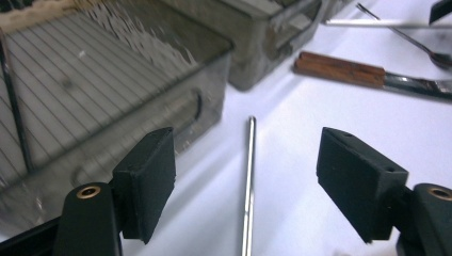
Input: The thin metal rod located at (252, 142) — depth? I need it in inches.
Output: 8 in.
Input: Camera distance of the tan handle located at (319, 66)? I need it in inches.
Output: 10 in.
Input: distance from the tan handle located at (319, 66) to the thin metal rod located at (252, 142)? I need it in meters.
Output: 0.12 m.
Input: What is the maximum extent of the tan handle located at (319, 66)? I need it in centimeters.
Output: 10 cm.
